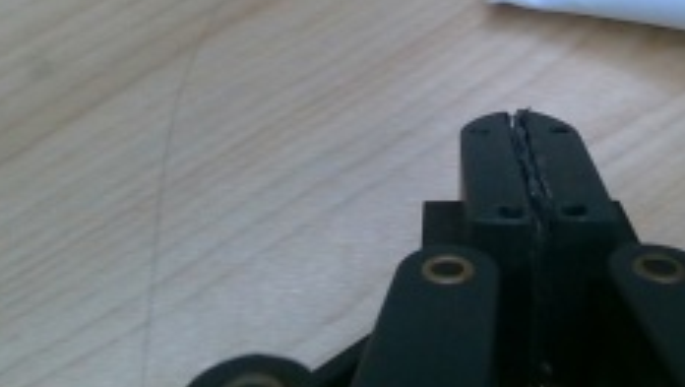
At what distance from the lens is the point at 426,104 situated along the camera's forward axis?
13.6 cm

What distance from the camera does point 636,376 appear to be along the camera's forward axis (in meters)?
0.064

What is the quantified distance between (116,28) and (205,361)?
76 mm

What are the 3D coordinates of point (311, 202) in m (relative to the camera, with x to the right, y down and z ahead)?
(-0.006, 0.002, 0.134)

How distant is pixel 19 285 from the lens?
13.8 centimetres

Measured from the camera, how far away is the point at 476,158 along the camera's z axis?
0.296 feet

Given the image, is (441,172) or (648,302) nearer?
(648,302)

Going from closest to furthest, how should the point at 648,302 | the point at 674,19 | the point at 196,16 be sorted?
1. the point at 648,302
2. the point at 674,19
3. the point at 196,16

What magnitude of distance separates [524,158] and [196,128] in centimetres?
7.6

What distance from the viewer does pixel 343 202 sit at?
0.133 m

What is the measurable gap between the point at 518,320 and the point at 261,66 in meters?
0.087

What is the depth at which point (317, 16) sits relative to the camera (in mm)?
145

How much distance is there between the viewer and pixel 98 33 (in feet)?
0.495

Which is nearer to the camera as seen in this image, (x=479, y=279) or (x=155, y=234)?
(x=479, y=279)

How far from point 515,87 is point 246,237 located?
0.064 meters

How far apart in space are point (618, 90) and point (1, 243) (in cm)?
13.1

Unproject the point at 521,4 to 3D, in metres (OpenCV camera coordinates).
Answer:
(0.039, -0.042, 0.134)

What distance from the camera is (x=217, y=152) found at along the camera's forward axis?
139 millimetres

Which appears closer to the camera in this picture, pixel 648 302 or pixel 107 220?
pixel 648 302

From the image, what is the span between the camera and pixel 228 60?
145 millimetres

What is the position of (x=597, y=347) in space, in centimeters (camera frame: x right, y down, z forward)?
(3.1, 1.9, 7.7)

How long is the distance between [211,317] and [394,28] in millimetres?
71

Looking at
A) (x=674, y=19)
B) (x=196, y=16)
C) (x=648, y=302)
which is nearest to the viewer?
(x=648, y=302)
